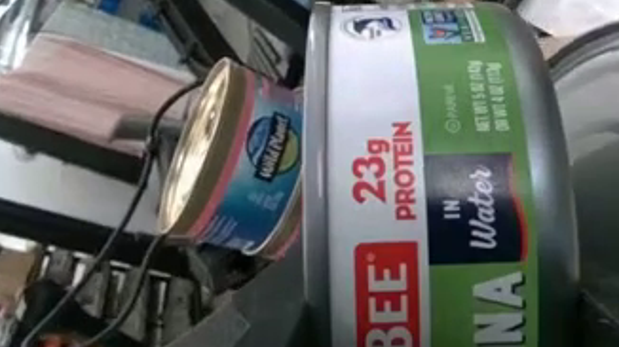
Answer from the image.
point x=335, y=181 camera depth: 0.082 m
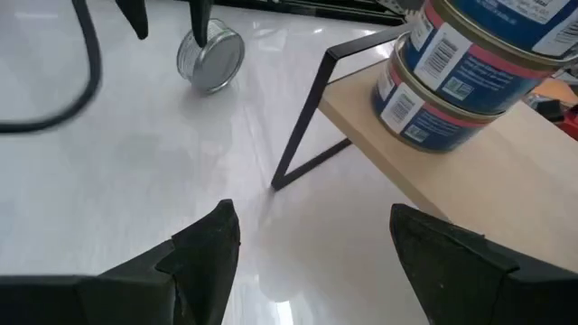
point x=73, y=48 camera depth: 0.390 m
